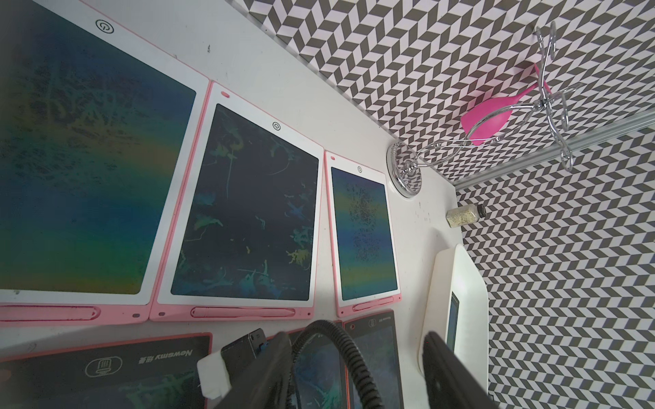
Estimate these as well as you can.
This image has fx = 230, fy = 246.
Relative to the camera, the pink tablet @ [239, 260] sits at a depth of 11.6 inches.
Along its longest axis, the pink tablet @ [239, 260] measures 11.4 inches.
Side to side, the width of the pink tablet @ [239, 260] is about 7.5 inches.
